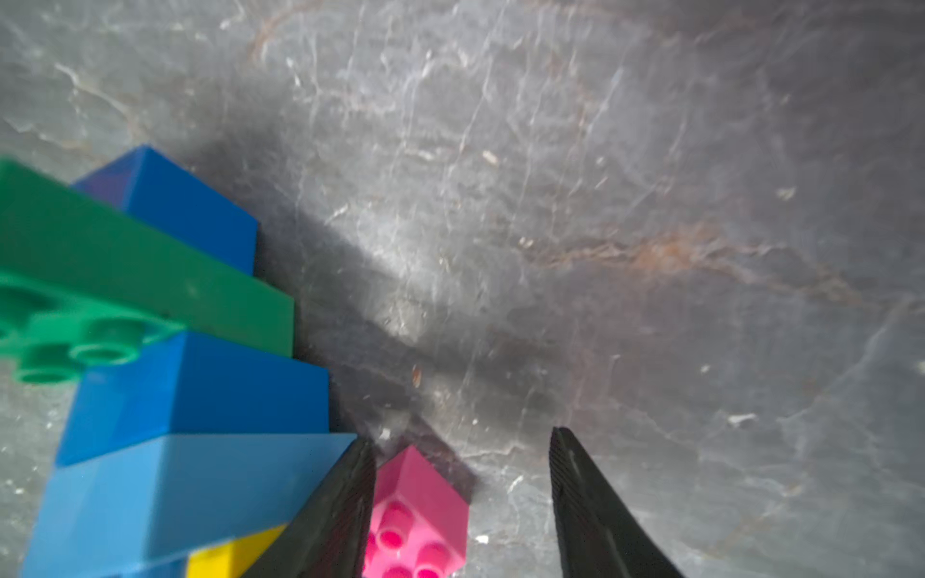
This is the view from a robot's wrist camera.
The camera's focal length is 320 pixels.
**Question:** How far to the side of the end effector does the pink brick lie? Report lengths in cm. Tell me briefly.
**Answer:** Approximately 1.1 cm left.

**Question:** In the camera's picture, would you move the gripper up or down to point at the pink brick? Tell me briefly.
**Answer:** Looks like down.

